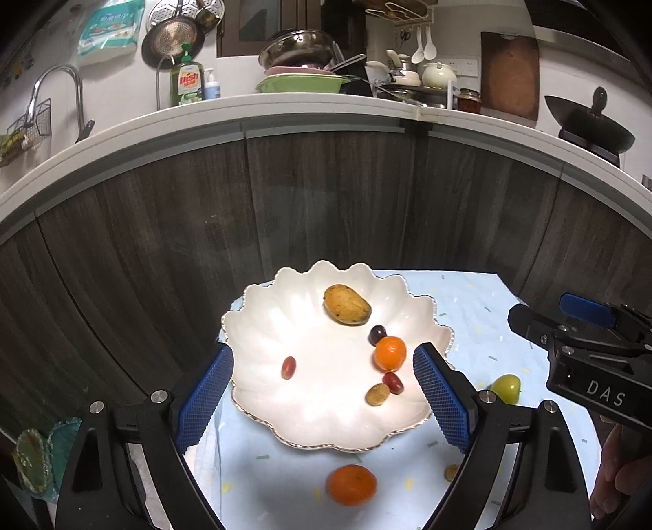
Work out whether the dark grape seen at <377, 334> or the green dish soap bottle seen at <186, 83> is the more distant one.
the green dish soap bottle
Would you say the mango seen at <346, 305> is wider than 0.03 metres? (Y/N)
Y
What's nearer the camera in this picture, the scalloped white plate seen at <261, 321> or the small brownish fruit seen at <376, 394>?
the small brownish fruit
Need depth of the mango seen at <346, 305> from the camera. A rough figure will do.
36 centimetres
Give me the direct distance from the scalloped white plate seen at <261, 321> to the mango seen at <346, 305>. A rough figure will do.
12 centimetres
